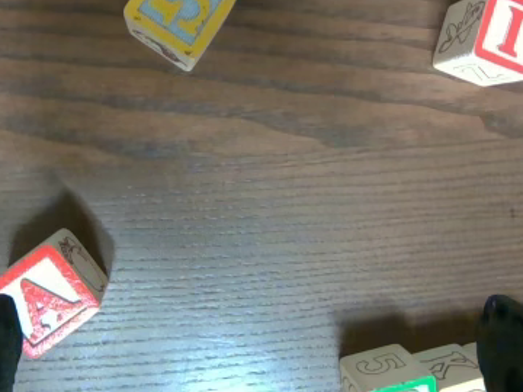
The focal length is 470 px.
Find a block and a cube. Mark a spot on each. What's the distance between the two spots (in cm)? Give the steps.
Block: pixel (180, 3), depth ~ 16.6 cm
Cube: pixel (55, 283), depth ~ 16.2 cm
Gap across the image ~ 10.6 cm
Depth gap = 16.6 - 16.2 = 0.4 cm
Straight-line distance = sqrt(gap across the image**2 + depth gap**2) = sqrt(10.6**2 + 0.4**2) = 10.6 cm
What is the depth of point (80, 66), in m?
0.190
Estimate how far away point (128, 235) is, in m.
0.196
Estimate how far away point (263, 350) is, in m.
0.207
